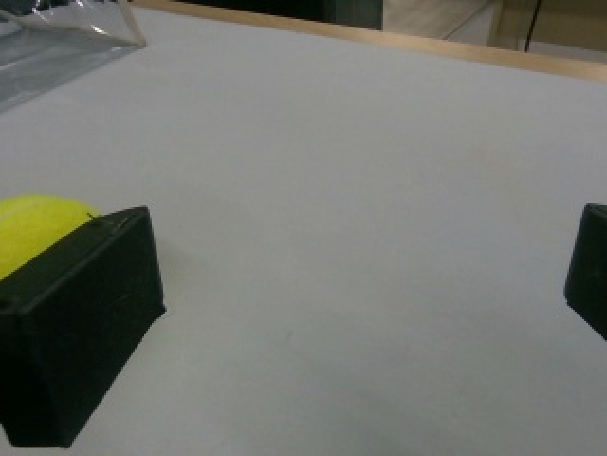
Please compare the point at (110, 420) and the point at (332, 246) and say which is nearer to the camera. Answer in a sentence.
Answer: Comparing the point at (110, 420) and the point at (332, 246), the smaller distance from the camera belongs to the point at (110, 420).
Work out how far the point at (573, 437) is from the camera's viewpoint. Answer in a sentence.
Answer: Along the camera's viewing axis, the point at (573, 437) is 140 millimeters out.
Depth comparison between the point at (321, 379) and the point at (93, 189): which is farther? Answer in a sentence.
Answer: Given the point at (321, 379) and the point at (93, 189), the farther one from the lens is the point at (93, 189).
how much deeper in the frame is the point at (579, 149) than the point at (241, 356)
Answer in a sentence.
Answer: From the camera, the point at (579, 149) is more distant than the point at (241, 356) by 86 millimeters.
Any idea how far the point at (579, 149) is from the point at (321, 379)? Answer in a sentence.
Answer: Measured point to point, the point at (579, 149) and the point at (321, 379) are 235 millimeters apart.
